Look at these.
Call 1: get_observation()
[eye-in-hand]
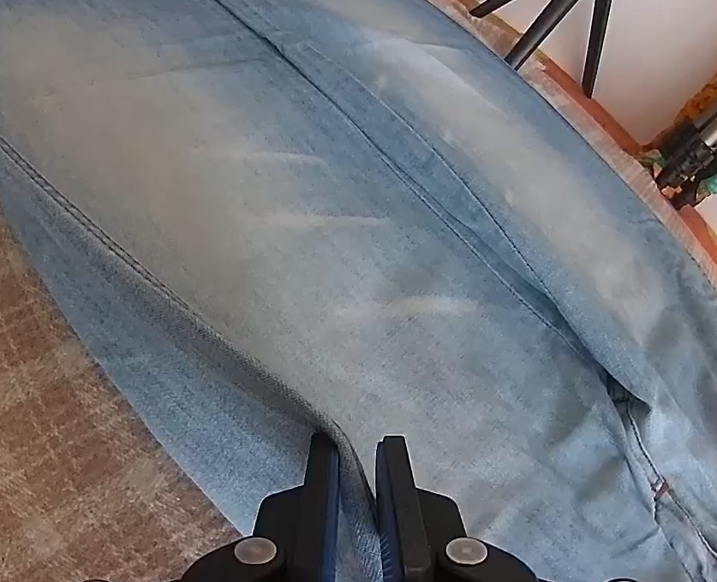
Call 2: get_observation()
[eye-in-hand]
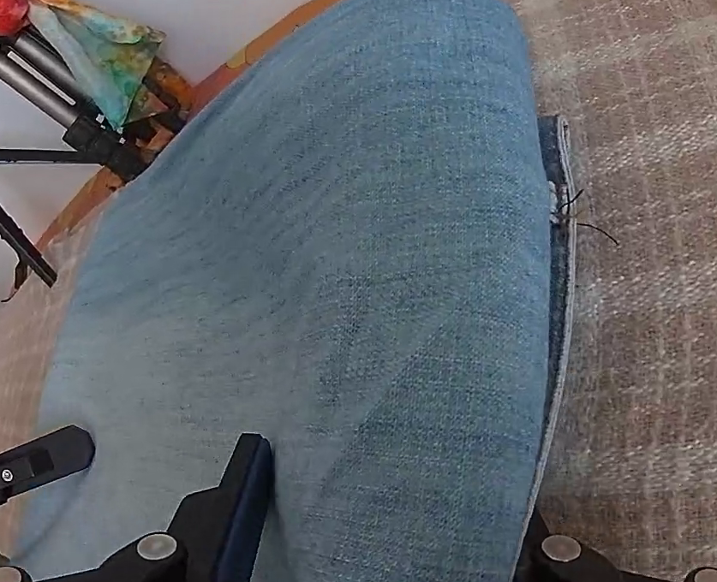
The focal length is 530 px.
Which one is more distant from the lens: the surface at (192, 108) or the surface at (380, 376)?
the surface at (192, 108)
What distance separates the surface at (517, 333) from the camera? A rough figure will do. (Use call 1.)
247 millimeters
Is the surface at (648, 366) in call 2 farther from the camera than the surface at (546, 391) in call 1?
no
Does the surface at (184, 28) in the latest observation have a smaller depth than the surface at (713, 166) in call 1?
yes
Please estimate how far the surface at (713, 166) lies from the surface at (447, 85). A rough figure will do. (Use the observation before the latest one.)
276 millimeters
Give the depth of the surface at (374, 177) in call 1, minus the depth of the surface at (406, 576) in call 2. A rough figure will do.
189 millimeters
